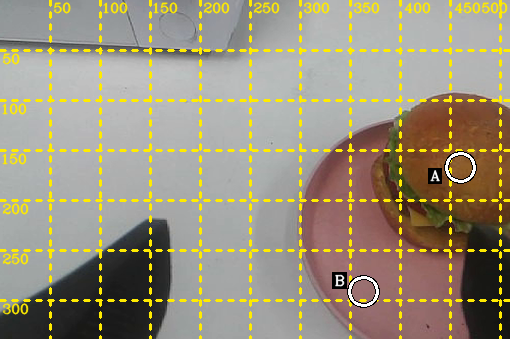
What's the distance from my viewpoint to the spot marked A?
312mm
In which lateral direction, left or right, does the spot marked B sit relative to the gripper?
right
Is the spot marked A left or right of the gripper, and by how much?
88mm right
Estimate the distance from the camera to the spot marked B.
359mm
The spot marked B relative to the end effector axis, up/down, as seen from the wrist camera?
164mm down
